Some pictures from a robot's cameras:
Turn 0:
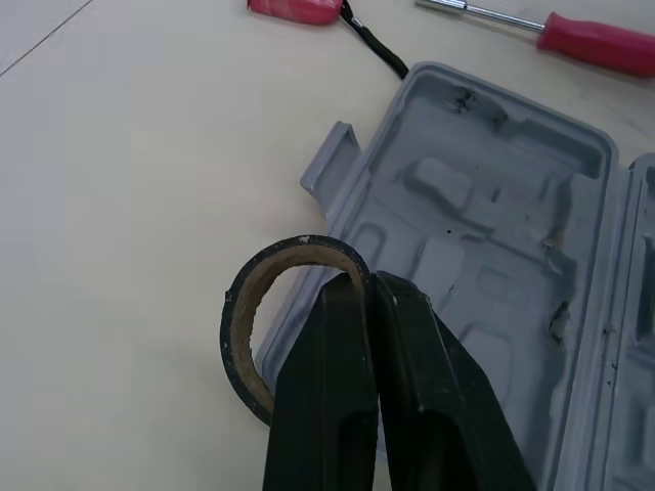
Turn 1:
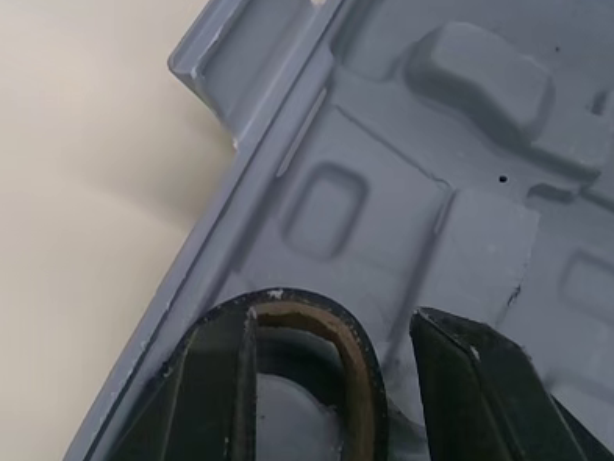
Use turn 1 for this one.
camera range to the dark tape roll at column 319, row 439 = 4.3 inches
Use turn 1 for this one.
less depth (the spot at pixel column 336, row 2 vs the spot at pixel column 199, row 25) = the spot at pixel column 199, row 25
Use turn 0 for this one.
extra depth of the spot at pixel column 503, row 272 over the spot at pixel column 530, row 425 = 1.1 inches
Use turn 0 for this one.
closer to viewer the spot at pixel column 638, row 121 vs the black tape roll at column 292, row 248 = the black tape roll at column 292, row 248
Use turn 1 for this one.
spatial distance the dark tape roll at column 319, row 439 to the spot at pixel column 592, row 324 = 2.5 inches
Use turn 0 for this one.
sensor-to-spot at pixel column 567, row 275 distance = 7.3 inches
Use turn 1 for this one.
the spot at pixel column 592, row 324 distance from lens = 5.1 inches
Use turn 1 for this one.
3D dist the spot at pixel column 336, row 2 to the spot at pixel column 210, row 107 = 1.8 inches
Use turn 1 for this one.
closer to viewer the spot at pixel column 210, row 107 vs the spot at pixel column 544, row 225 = the spot at pixel column 210, row 107
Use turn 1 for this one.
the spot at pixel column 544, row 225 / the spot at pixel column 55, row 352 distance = 4.3 inches
